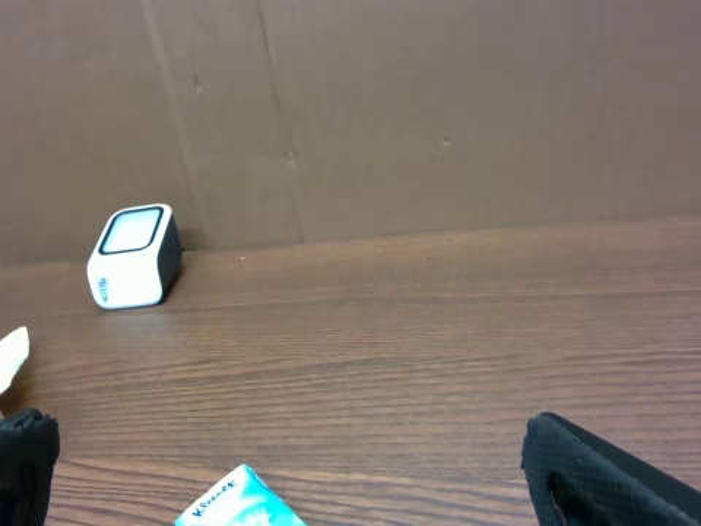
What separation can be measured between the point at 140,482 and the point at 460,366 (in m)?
0.26

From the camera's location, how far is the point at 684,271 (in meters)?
0.48

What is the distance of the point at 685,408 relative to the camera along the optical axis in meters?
0.33

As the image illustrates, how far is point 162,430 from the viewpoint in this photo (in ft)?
1.18

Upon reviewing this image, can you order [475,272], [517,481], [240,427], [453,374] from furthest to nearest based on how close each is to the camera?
[475,272] → [453,374] → [240,427] → [517,481]

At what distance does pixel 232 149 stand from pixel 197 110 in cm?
6.7

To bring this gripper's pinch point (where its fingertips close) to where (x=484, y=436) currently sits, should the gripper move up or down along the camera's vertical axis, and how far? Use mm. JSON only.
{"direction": "down", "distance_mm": 81}

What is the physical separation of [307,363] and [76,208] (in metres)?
0.50

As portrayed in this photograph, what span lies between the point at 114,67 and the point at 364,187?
359 millimetres

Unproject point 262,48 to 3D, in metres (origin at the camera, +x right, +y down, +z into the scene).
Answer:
(-0.105, -0.254, 0.551)

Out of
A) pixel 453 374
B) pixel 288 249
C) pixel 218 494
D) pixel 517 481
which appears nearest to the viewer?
pixel 218 494

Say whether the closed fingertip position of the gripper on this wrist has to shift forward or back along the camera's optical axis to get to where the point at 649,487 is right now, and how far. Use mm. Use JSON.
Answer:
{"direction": "back", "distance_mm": 27}

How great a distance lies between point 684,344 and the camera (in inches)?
15.19

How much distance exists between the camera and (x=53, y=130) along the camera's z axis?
24.91 inches

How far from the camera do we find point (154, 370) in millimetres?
431

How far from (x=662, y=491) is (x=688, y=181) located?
24.25 inches

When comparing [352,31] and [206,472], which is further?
[352,31]

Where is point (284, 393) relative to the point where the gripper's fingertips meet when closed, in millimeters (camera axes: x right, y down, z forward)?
(-44, 72, 288)

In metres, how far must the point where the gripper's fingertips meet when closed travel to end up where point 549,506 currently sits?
0.05

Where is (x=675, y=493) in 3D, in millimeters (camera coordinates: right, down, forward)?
(42, 30, 66)

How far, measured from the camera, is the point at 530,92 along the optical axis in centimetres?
54.3

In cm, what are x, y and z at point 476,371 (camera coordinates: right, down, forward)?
(9.7, 8.5, 38.3)

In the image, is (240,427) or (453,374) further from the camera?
(453,374)

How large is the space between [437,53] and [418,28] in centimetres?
3.4

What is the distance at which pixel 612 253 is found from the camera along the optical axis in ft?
1.72

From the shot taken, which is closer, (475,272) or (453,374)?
(453,374)

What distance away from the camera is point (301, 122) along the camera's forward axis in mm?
586
